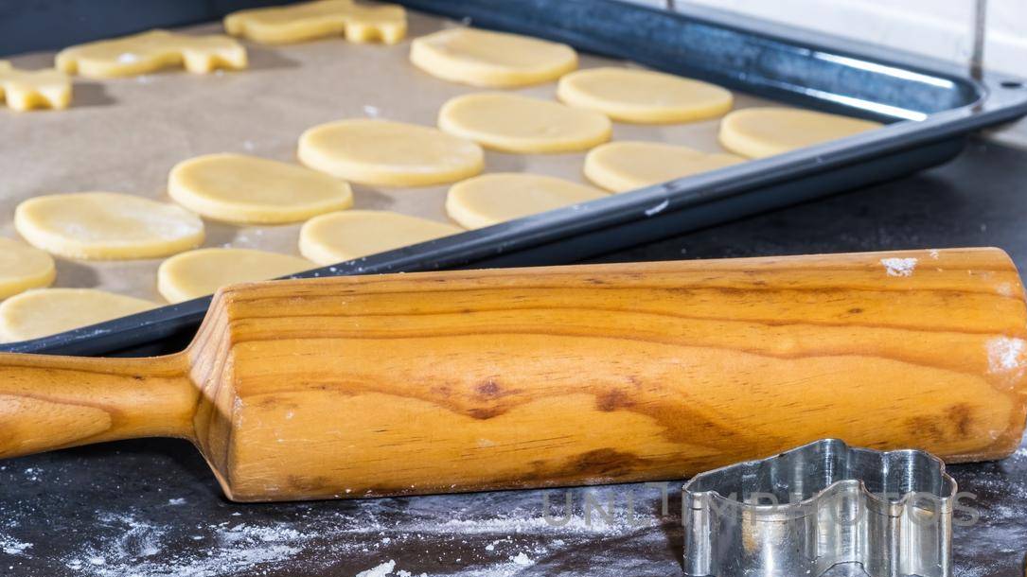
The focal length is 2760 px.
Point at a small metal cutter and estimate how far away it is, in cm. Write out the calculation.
Pixel: (820, 515)
Edge pixels: (683, 524), (953, 506)
Span in the image = sqrt((953 - 683)^2 + (524 - 506)^2) = 271 px
Physical span: about 7.3 cm
Distance = focal length * physical span / span in the image = 2760 * 7.3 / 271 = 74.3 cm
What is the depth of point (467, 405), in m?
0.772
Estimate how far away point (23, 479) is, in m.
0.818
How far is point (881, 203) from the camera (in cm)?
106.9
